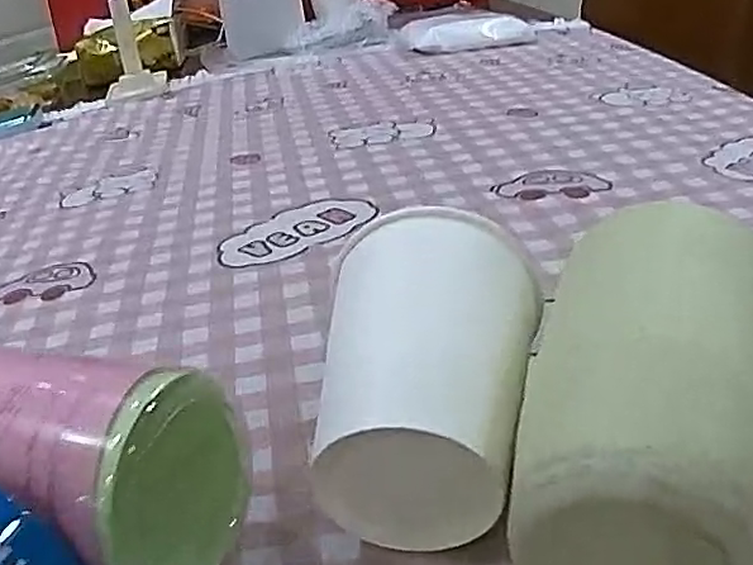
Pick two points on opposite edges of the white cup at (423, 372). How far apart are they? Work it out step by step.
Actual size ~ 10.6 cm
Opposite edges: (391, 547), (455, 209)
Size in the image = sqrt((455 - 391)**2 + (547 - 209)**2) = 344 px
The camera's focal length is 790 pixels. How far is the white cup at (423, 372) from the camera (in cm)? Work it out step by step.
Depth = focal length * actual size / size in the image = 790 * 10.6 / 344 = 24.3 cm
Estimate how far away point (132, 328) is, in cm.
36.4
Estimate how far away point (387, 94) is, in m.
0.658
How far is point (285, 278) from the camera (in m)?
0.382
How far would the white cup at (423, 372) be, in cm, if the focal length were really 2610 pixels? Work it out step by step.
Depth = focal length * actual size / size in the image = 2610 * 10.6 / 344 = 80.4 cm
